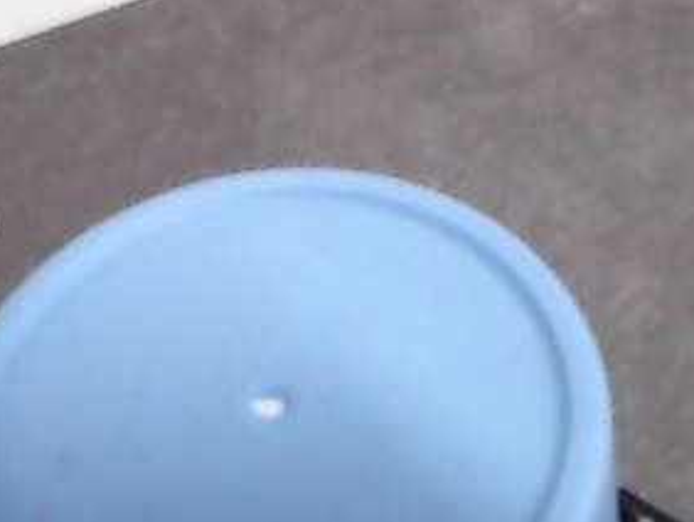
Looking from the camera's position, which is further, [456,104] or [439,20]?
[439,20]

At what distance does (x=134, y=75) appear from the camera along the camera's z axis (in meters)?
0.610

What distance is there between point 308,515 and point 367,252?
1.11 inches

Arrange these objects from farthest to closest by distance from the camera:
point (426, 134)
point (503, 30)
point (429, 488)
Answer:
point (503, 30), point (426, 134), point (429, 488)

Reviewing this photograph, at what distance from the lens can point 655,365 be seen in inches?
17.77

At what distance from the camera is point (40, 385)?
0.098 meters

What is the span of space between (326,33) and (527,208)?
0.186 metres

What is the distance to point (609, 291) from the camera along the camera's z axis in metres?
0.484

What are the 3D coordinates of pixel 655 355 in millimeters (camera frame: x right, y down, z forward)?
(125, 39, 455)

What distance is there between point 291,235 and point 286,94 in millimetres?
498

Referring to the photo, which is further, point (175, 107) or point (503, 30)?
point (503, 30)

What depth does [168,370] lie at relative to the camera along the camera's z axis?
0.098 metres

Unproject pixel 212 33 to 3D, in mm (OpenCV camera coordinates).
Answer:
(-77, -130, 644)

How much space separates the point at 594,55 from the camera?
2.068ft

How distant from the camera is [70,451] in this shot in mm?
93

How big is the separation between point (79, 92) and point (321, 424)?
1.742 feet

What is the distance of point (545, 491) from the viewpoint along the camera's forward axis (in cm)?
8.8

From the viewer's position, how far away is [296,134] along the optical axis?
570mm

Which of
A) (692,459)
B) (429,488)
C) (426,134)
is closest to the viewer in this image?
(429,488)

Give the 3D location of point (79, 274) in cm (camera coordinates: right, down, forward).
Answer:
(-2.5, 0.1, 10.6)

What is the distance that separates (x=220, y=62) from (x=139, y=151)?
3.58 inches

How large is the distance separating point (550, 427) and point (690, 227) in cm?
44.9

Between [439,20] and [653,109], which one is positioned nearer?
[653,109]
